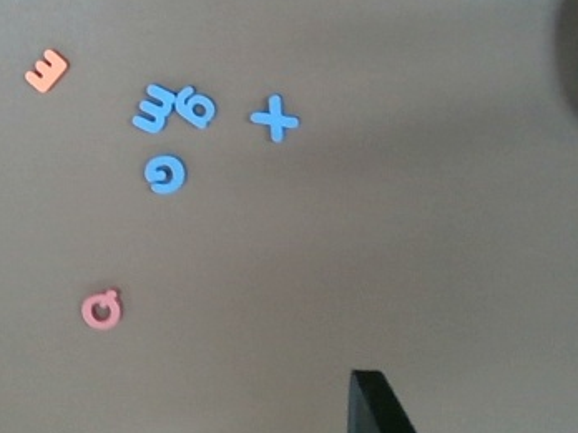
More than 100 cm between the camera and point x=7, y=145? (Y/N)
N

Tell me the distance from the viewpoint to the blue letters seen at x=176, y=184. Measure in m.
That's 0.526 m.

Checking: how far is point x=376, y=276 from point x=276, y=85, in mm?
Around 187 mm, point to point.

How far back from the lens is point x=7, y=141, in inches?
Approximately 19.7 in.

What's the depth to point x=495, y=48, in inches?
20.9 in.

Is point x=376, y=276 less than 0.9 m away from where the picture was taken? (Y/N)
Y

